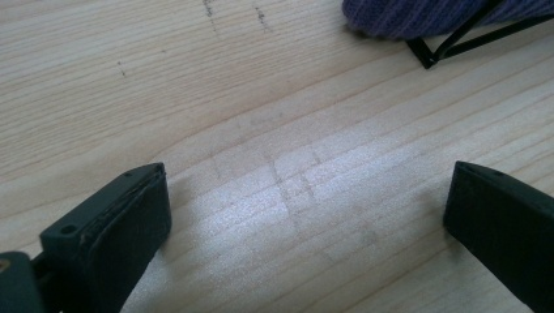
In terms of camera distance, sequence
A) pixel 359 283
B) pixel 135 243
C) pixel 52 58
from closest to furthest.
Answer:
pixel 135 243
pixel 359 283
pixel 52 58

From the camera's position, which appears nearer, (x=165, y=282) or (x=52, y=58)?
(x=165, y=282)

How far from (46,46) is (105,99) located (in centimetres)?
4.1

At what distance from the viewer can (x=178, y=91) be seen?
4.60 inches

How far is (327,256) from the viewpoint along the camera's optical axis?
3.81 inches

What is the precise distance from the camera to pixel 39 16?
5.11 inches

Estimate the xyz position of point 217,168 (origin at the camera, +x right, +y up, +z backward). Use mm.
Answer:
(-22, -5, -107)

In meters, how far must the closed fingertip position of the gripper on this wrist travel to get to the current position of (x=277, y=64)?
0.048

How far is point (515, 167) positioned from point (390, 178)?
4.7 centimetres

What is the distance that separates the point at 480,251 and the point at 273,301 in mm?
62

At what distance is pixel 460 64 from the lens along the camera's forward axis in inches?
4.68

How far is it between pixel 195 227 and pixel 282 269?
0.111 ft

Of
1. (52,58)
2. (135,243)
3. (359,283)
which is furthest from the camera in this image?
(52,58)

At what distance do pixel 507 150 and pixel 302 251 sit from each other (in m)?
0.087

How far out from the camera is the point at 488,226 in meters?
0.071

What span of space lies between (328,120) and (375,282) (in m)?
0.060

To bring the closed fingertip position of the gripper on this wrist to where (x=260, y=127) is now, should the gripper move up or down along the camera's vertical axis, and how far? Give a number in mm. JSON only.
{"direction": "up", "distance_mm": 19}

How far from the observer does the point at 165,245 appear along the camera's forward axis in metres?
0.098

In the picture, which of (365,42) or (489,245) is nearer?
(489,245)

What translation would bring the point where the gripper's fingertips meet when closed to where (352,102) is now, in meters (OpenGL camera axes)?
(0.020, 0.029, -0.001)

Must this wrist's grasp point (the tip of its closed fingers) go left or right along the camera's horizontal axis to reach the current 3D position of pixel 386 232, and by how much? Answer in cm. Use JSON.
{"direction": "right", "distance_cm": 2.8}

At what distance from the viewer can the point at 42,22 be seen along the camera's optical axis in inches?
5.07

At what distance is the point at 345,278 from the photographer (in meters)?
0.095

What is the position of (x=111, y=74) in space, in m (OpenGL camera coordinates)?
(-0.070, 0.035, -0.120)

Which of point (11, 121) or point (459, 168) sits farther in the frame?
point (11, 121)

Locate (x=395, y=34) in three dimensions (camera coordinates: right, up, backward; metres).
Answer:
(0.047, 0.049, -0.113)

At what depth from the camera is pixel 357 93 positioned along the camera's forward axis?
0.379ft
